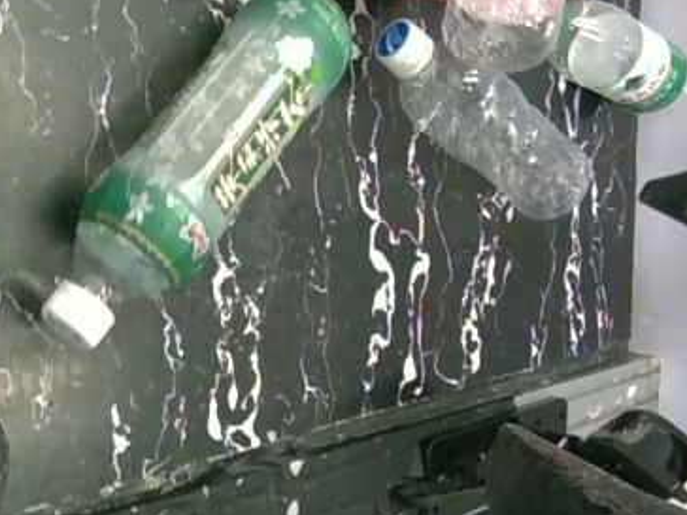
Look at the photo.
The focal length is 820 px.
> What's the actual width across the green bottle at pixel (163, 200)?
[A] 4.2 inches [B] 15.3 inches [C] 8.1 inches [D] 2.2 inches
D
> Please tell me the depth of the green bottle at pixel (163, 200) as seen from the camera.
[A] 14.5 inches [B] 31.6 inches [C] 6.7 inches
A
